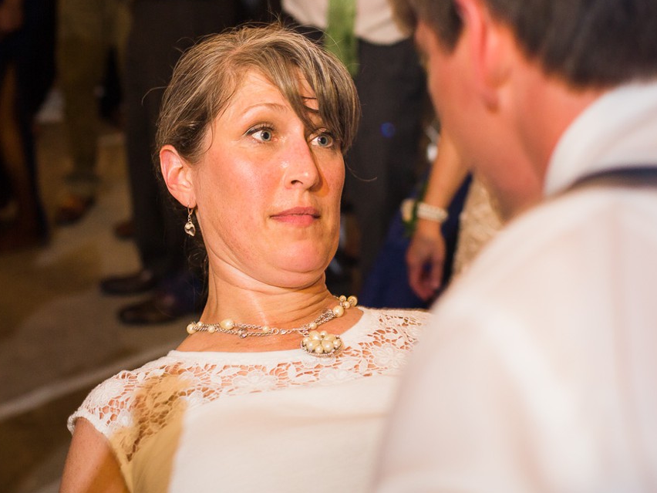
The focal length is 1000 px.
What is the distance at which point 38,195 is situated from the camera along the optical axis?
335cm

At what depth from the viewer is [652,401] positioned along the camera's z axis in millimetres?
763

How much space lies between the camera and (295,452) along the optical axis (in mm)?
1229

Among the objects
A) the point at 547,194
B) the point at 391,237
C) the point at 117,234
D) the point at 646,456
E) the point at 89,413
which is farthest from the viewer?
the point at 117,234

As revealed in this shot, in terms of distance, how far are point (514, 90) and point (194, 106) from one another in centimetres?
54

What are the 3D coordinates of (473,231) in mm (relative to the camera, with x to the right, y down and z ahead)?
(293, -31, 2046)

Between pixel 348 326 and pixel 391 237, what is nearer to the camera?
pixel 348 326

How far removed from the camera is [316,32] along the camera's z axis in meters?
1.50

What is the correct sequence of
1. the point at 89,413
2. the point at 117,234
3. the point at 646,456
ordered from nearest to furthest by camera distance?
1. the point at 646,456
2. the point at 89,413
3. the point at 117,234

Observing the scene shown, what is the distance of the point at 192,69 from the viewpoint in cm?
135

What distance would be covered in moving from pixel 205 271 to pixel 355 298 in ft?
0.70

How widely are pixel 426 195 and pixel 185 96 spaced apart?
0.78 meters

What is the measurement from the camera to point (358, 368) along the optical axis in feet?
4.24

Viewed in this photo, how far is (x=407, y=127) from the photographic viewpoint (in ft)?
6.47

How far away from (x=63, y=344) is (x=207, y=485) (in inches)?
69.2

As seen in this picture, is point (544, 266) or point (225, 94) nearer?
point (544, 266)

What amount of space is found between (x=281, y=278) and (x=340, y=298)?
104 mm

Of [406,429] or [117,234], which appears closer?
[406,429]

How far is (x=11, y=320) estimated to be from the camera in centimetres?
300

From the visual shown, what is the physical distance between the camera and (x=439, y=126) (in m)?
2.09

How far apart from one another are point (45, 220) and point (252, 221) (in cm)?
223

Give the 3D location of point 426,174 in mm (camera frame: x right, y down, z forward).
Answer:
(199, -146, 2038)

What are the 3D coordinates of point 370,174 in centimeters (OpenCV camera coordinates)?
(7, -12, 167)
